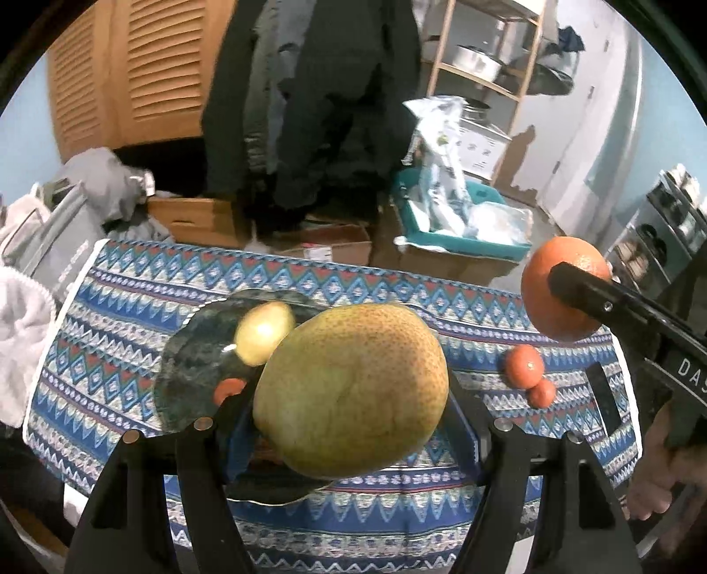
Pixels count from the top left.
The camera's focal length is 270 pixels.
From where this photo was taken, how far away is the surface at (x=334, y=341)? No need to be exact. -> 82mm
What distance separates the surface at (x=488, y=107) from the camera? No need to be exact. -> 664mm
Camera-to-surface at (x=309, y=286) range? No need to be exact. -> 371mm
